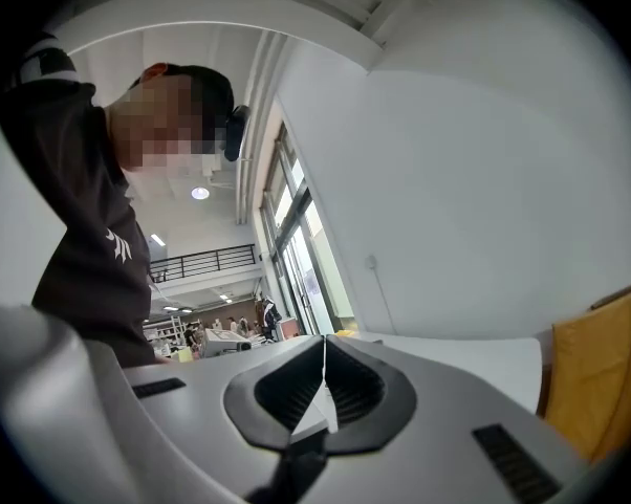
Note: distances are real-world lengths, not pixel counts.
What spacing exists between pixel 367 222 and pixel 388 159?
0.43 meters

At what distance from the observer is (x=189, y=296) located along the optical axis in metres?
5.14

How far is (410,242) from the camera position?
2.575ft

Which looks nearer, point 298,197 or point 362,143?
point 362,143

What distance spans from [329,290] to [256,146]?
364.6cm

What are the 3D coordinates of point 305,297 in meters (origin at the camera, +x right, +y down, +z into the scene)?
(-0.216, 0.955, 3.254)

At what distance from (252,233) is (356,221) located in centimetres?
602.6

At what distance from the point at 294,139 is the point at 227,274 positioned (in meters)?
5.25

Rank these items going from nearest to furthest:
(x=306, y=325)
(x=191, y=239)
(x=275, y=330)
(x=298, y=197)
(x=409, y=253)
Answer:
(x=409, y=253) < (x=298, y=197) < (x=306, y=325) < (x=275, y=330) < (x=191, y=239)

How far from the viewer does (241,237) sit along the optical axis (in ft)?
20.11

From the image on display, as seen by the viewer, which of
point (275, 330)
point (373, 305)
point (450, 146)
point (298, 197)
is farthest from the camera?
point (275, 330)

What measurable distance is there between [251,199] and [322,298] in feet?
14.09

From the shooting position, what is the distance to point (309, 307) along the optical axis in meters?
3.17

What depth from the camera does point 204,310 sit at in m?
5.68

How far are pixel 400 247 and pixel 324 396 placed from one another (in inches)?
33.91

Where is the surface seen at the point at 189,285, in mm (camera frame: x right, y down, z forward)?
(-4525, 1161, 4762)

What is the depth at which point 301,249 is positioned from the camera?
3.04 metres

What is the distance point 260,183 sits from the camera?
4.43m

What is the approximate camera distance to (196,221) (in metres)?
5.46

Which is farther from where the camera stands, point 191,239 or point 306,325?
point 191,239

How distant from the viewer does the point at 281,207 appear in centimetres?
396.8

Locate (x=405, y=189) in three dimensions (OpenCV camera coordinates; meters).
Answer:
(0.476, -0.342, 0.740)

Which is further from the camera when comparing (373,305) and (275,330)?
(275,330)
